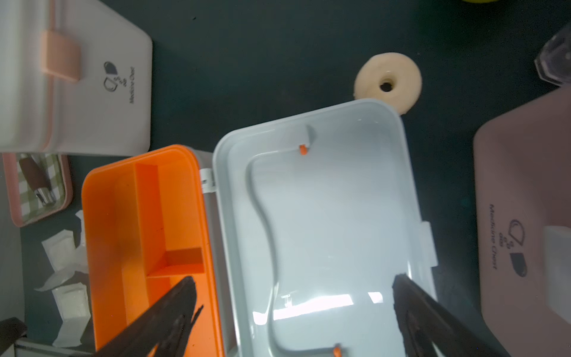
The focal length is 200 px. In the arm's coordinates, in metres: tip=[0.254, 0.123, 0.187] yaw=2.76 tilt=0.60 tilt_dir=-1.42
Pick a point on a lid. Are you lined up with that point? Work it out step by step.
Lid: pixel (324, 227)
Spot straight below the gripper: (323, 240)
Offset right in the picture: about 0.001 m
Offset up in the picture: about 0.011 m
Picture right, in the arm's axes = (cos(yaw), sin(yaw)) = (cos(2.76), sin(2.76)) = (-0.928, 0.372)
Picture up, in the arm's axes = (-sin(yaw), cos(yaw)) = (-0.372, -0.928)
Move = offset right * picture right + offset up * picture up = 0.001 * (-0.928, 0.372) + 0.011 * (-0.372, -0.928) = (-0.005, -0.010) m
Goal = tip + move = (0.254, 0.123) + (-0.005, -0.010) = (0.249, 0.113) m
Length of the move = sqrt((-0.005)^2 + (-0.010)^2) = 0.011 m
Lined up (within 0.02 m)? 0.011 < 0.02, so yes
